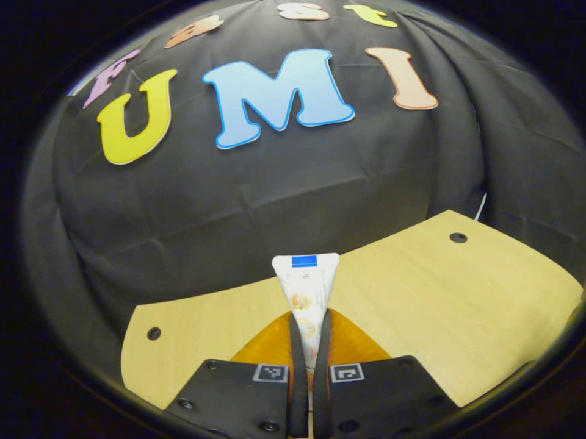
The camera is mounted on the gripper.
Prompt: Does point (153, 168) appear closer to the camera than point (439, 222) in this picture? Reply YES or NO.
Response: YES

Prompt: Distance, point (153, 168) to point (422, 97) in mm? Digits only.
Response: 925

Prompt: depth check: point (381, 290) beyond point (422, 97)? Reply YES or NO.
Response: NO

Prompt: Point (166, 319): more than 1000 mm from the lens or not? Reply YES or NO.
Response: NO

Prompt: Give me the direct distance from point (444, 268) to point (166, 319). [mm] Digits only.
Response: 748

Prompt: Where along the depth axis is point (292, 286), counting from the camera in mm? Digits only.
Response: 120

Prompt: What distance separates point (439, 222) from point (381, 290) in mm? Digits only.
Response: 379

